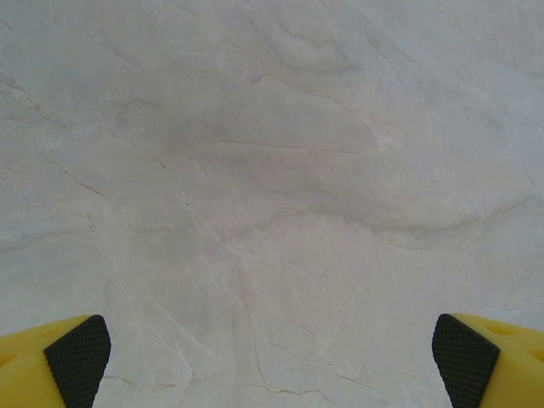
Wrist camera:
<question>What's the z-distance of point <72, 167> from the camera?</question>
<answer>19.2 centimeters</answer>
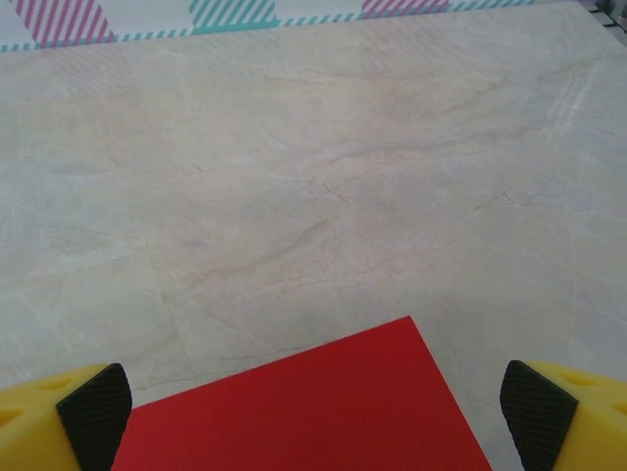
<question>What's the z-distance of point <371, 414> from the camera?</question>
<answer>15.3 centimeters</answer>
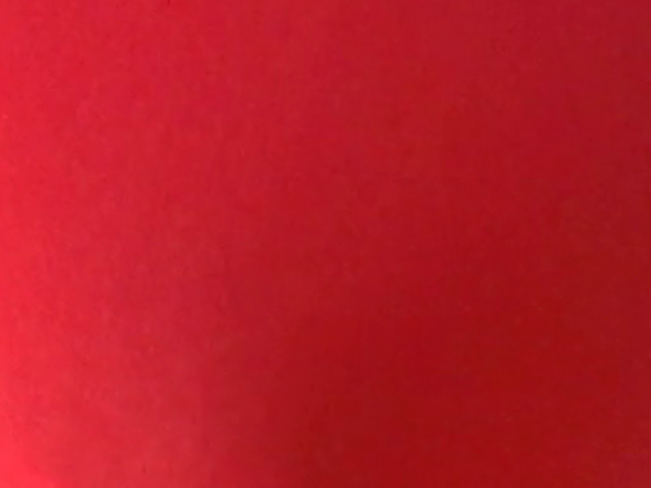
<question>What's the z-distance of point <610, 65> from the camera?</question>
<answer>8.7 centimeters</answer>
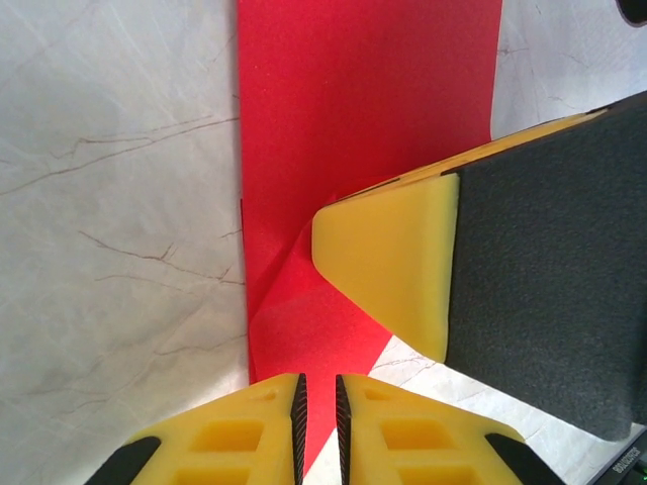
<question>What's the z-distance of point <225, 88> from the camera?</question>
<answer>8.5 centimeters</answer>
